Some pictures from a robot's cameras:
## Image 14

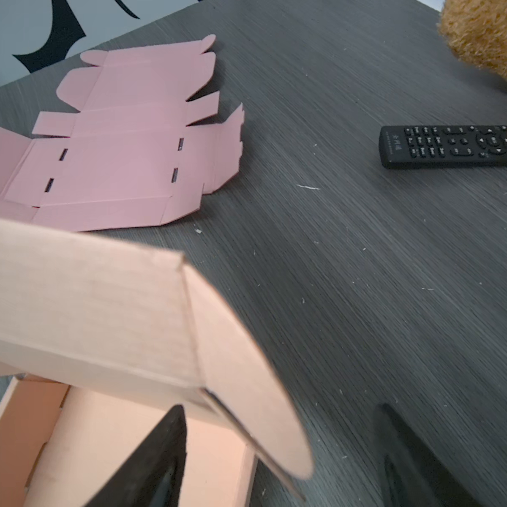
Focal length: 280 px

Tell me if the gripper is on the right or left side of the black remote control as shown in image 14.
left
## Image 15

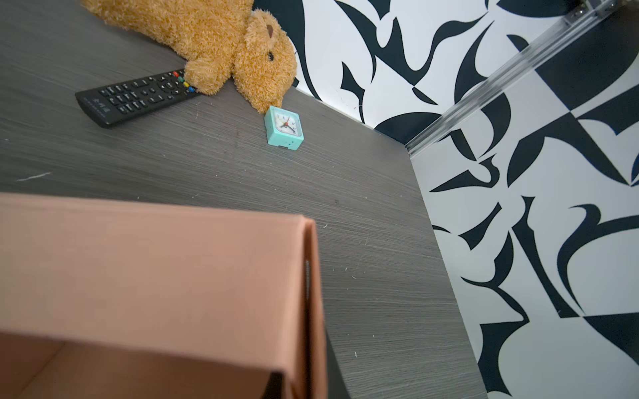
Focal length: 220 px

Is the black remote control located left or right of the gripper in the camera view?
left
